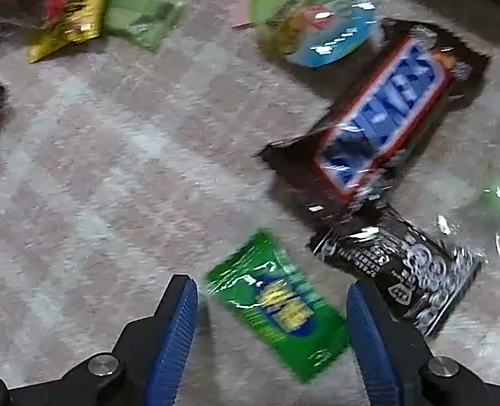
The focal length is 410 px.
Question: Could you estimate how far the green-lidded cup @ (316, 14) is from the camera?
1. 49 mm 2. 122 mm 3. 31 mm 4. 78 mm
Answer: 2.

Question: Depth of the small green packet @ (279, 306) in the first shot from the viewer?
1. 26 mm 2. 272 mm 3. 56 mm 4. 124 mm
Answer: 4.

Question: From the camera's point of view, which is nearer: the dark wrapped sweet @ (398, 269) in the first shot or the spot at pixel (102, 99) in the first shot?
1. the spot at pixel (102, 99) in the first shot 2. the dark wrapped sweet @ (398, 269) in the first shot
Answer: 2.

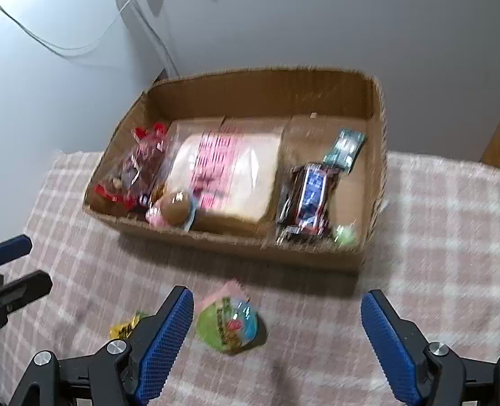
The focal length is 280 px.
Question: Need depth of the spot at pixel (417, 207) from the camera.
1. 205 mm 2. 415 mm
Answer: 1.

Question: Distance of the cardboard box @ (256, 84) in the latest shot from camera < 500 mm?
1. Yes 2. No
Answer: 1.

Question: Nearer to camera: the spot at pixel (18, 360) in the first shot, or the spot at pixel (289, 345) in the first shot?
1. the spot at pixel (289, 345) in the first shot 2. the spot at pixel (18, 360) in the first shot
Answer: 1.

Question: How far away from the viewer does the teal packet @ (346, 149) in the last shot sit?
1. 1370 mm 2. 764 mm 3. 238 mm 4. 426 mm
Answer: 3.

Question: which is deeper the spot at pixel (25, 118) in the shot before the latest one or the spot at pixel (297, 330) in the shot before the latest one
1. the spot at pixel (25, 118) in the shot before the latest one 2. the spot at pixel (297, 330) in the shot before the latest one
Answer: 1.

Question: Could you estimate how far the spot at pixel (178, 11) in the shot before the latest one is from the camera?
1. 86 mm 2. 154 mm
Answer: 2.

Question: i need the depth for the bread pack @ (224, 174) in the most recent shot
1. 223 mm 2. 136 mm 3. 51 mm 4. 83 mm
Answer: 1.

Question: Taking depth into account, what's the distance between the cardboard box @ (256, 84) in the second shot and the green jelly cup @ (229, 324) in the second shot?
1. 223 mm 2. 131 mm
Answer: 1.

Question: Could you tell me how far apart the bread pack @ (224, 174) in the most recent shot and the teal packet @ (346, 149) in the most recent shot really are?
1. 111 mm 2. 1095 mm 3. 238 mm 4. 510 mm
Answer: 1.

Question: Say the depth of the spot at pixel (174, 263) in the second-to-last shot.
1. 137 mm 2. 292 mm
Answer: 1.

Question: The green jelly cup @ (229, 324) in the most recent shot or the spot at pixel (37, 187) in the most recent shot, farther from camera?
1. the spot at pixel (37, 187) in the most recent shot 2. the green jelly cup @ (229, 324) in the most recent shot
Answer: 1.

